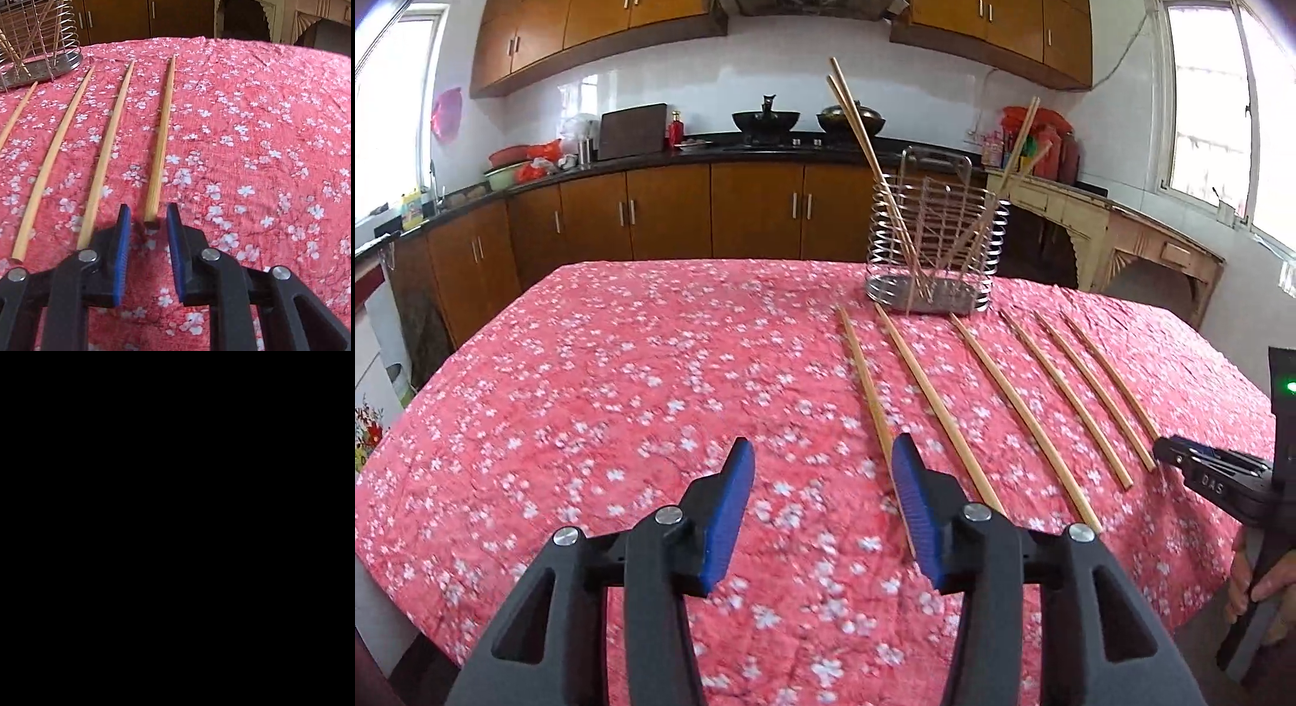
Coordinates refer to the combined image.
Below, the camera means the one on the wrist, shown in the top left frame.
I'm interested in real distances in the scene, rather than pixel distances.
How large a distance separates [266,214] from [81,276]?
0.11 meters

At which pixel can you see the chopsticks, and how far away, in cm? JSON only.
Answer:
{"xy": [161, 138], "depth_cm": 17.3}

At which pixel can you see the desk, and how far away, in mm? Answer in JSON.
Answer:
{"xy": [302, 154], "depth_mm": 169}

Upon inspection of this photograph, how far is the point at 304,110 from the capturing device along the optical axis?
0.708 feet

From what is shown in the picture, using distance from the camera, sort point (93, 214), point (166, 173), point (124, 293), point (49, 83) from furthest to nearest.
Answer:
point (49, 83) → point (166, 173) → point (93, 214) → point (124, 293)

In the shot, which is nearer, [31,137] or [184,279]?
[184,279]

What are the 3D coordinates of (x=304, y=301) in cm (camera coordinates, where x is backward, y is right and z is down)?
(-5.9, 4.3, 4.1)

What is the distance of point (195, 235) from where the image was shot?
0.10m

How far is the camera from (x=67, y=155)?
0.16m

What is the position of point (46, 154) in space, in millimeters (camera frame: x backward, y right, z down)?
(-163, -101, -16)

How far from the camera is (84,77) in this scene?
260mm

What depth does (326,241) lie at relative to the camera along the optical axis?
12.0 cm

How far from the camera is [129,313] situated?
96 mm

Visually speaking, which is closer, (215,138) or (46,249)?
(46,249)

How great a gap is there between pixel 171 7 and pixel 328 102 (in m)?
1.25

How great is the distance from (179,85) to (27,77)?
206 millimetres

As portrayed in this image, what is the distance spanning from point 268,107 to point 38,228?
0.22 metres

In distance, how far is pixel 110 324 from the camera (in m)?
0.09

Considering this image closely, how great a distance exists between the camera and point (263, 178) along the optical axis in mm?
152
